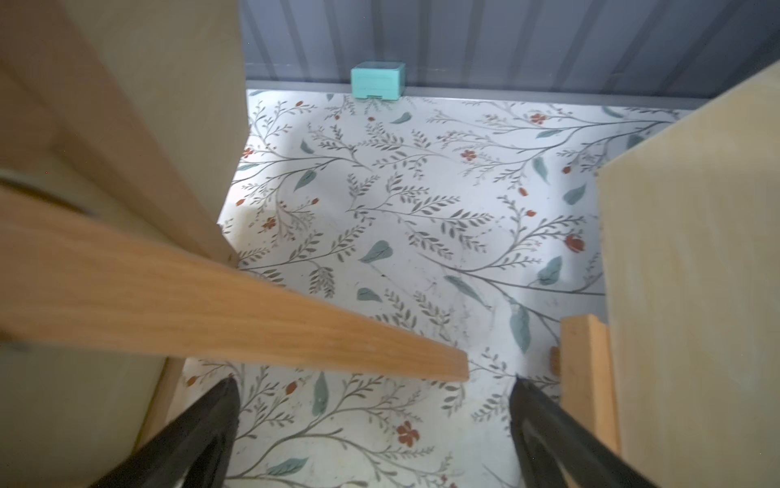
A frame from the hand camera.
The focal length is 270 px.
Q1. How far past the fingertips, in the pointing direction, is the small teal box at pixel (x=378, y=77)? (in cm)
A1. About 29.8 cm.

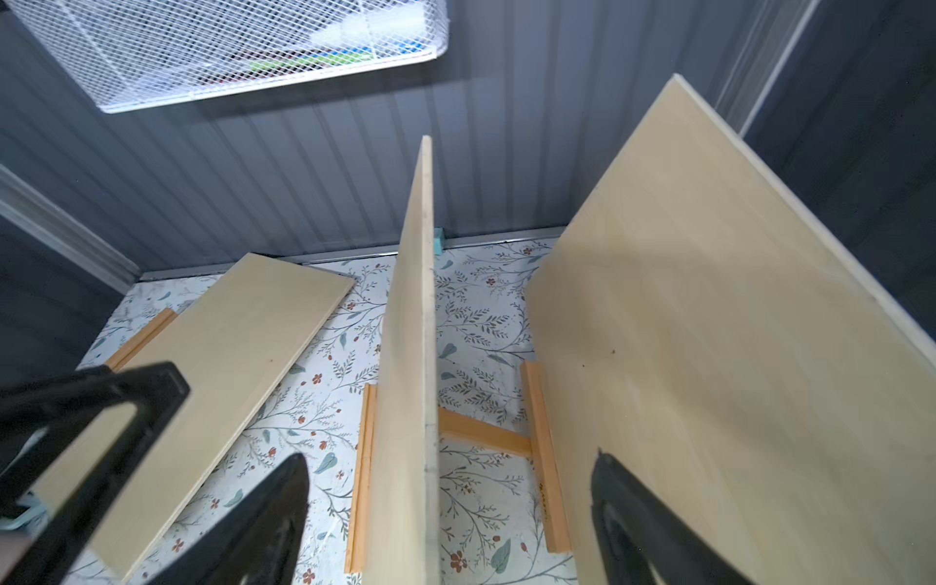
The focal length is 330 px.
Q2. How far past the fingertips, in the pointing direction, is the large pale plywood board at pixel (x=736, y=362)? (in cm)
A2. About 10.0 cm.

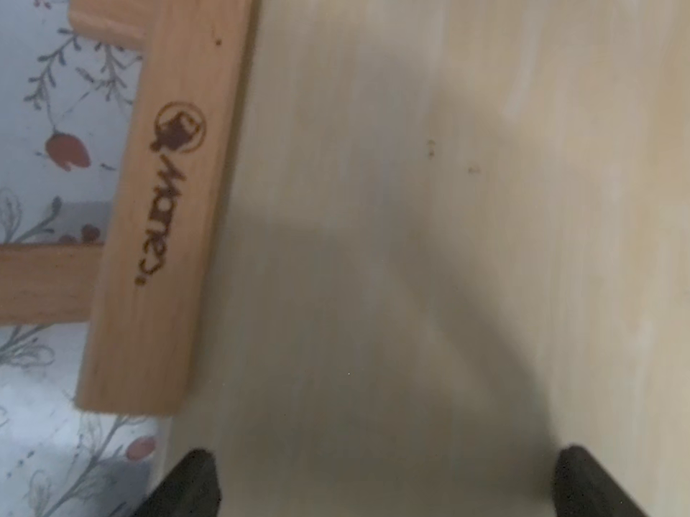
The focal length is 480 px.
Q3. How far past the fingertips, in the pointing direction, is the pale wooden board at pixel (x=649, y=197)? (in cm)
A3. About 3.4 cm.

